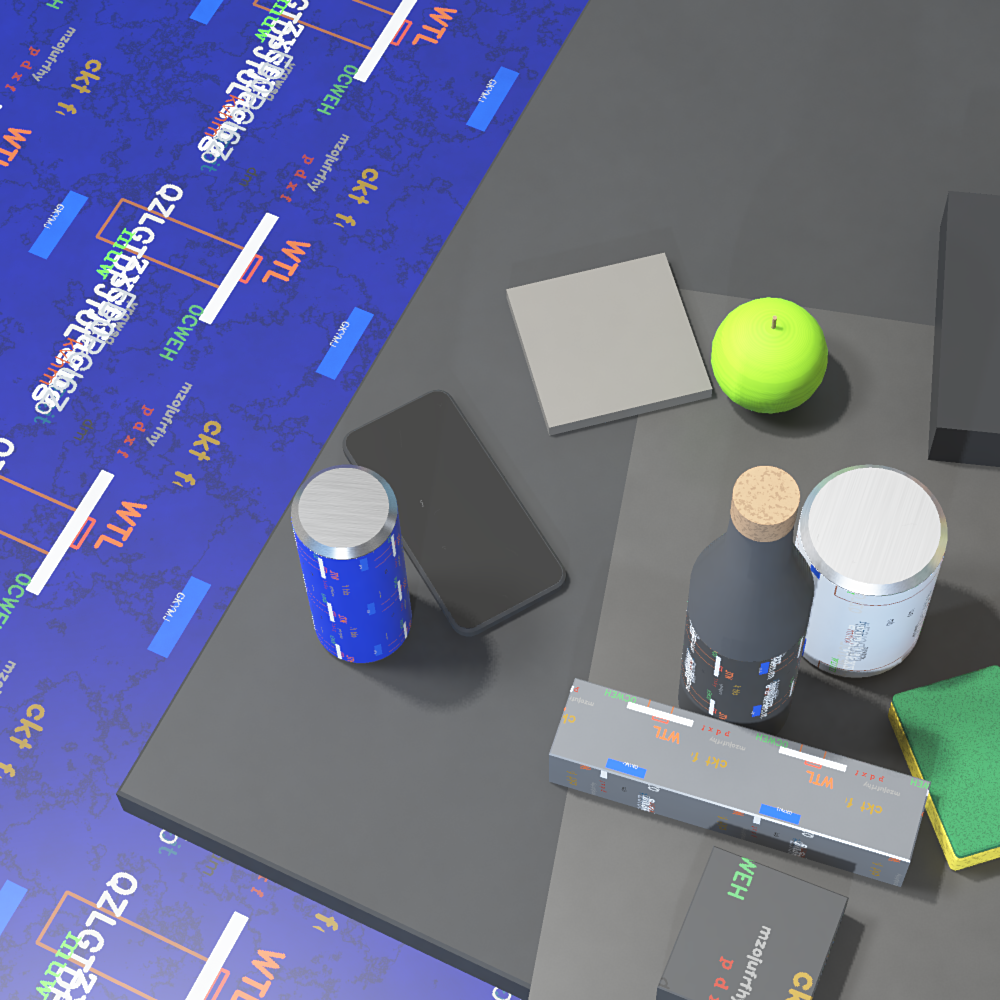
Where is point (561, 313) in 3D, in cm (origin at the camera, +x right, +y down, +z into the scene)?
(3.5, -10.7, 139.2)

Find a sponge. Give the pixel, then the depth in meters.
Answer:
(956,759), 1.241 meters

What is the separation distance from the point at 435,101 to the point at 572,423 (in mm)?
1251

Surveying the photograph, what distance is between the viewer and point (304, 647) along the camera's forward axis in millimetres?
1308

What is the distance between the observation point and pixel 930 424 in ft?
4.452

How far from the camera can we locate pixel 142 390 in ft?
7.842

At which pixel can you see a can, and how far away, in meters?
(869,567), 1.199 meters

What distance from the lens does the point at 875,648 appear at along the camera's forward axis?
1.254 meters

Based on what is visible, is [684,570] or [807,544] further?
[684,570]

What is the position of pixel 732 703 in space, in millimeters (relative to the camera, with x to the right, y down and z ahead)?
(117, 103, 1218)

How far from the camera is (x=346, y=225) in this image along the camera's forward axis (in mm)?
2476

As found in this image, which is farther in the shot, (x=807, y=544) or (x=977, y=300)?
(x=977, y=300)

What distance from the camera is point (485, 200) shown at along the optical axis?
1442mm

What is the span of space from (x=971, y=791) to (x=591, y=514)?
0.260 m

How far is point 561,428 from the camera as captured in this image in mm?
1361

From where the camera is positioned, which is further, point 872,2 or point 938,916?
point 872,2

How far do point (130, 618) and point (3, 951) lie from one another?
334mm

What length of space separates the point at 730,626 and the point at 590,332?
290 mm

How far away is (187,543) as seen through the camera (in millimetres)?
2310
